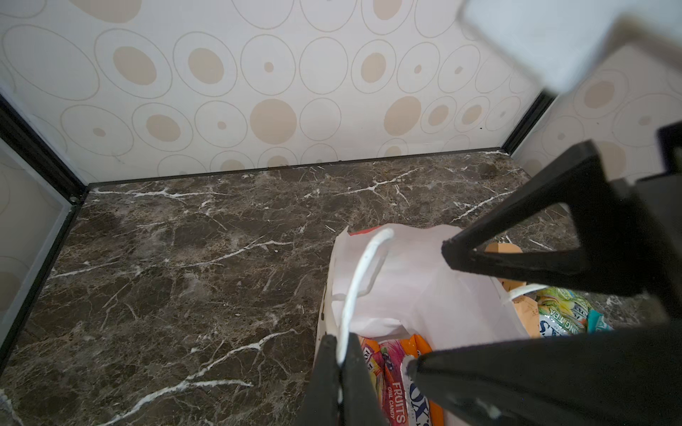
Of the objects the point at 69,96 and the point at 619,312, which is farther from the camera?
the point at 619,312

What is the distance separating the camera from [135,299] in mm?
380

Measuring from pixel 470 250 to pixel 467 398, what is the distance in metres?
0.072

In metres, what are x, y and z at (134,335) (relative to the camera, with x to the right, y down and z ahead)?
(-0.300, 0.169, 0.351)

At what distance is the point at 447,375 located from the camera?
7.6 centimetres

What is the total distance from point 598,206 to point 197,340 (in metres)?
0.447

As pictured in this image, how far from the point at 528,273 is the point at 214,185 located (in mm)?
573

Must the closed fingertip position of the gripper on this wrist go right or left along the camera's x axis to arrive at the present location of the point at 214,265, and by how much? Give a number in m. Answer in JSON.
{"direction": "left", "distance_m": 0.222}

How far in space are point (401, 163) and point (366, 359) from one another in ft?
1.593

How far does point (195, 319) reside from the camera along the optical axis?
0.372 metres

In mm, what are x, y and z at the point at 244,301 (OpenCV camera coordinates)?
(-157, 138, 397)

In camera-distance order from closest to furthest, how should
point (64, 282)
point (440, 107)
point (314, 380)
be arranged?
point (314, 380)
point (64, 282)
point (440, 107)

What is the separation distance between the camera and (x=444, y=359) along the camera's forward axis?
0.079 meters

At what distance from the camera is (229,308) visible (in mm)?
387

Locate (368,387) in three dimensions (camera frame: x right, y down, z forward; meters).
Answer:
(0.009, 0.046, 0.067)

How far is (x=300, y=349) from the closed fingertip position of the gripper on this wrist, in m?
0.310

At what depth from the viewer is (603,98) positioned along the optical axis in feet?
1.926

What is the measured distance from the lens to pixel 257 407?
0.317 meters

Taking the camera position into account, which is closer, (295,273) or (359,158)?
(295,273)

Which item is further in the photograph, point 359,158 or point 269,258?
point 359,158

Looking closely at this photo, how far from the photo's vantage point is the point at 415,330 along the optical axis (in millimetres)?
346

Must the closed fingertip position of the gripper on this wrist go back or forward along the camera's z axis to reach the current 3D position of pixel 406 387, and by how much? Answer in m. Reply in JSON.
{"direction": "forward", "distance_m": 0.221}

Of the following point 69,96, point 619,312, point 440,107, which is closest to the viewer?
point 69,96

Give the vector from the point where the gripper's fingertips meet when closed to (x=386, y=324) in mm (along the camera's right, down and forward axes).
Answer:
(76, 108, 271)

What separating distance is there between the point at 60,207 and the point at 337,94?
2.022 ft

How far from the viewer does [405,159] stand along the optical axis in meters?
0.683

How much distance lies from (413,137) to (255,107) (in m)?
0.438
